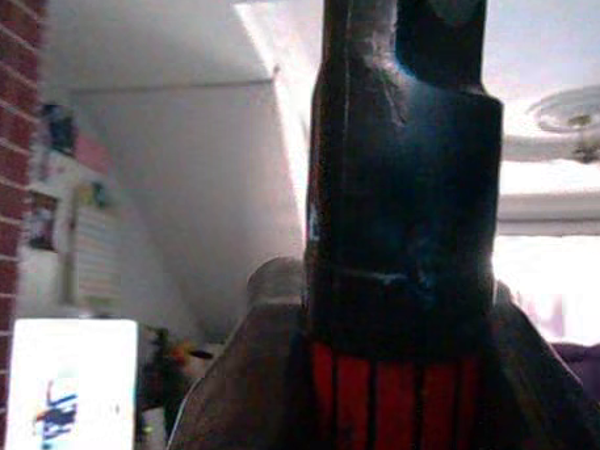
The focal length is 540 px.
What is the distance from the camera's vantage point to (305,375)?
61 millimetres

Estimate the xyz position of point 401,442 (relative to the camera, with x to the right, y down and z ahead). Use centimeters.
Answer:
(1.2, 2.5, 6.0)

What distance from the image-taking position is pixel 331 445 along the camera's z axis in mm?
61

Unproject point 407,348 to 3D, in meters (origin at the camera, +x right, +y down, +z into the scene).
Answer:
(0.012, 0.014, 0.059)

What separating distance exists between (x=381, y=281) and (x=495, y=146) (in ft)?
0.06

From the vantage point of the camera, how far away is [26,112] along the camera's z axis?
728mm

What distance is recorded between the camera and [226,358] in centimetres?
6.3

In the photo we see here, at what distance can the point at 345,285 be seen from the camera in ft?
0.20

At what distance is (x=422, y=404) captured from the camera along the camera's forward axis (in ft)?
0.20

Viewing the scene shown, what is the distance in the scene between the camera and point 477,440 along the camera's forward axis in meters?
0.06

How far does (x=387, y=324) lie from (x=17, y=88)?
0.78 m

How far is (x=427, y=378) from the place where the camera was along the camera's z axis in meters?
0.06

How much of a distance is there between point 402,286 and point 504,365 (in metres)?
0.01

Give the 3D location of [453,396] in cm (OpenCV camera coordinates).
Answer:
(1.8, 2.0, 5.9)

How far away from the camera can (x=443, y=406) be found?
59mm

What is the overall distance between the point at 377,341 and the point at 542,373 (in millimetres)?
19
